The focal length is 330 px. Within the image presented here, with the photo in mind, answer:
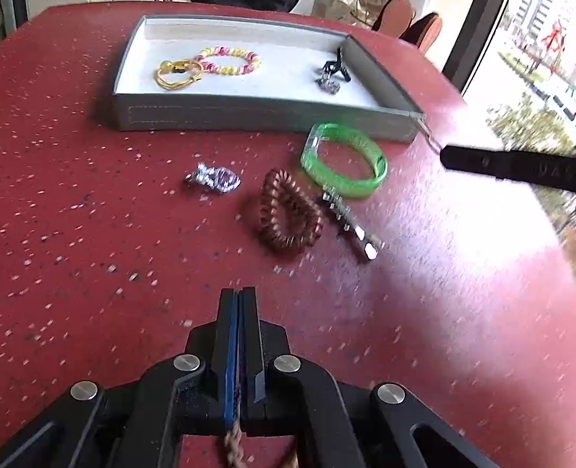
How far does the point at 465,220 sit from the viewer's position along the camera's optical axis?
0.918ft

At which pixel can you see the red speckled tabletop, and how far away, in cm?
[466,273], 24.1 cm

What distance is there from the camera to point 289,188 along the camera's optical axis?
23.2 centimetres

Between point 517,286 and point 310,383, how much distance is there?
275 millimetres

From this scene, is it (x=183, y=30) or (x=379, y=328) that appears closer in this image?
(x=379, y=328)

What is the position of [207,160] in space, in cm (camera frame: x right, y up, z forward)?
(-6.1, 5.6, 24.1)

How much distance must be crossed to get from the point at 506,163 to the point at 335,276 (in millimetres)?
125

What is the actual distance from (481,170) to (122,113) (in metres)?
0.263

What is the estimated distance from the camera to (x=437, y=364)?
189 millimetres

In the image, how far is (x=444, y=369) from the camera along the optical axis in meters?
0.188

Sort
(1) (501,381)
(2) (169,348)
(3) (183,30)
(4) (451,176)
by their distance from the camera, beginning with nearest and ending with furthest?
1. (2) (169,348)
2. (1) (501,381)
3. (4) (451,176)
4. (3) (183,30)

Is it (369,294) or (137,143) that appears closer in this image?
(369,294)

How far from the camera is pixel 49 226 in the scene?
0.174 meters

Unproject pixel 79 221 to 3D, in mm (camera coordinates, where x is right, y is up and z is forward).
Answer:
(-134, 7, 183)

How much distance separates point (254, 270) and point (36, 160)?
0.635 feet

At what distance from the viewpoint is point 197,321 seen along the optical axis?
17.0cm

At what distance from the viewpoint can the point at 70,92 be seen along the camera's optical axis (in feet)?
0.840

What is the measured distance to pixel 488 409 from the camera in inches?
6.91
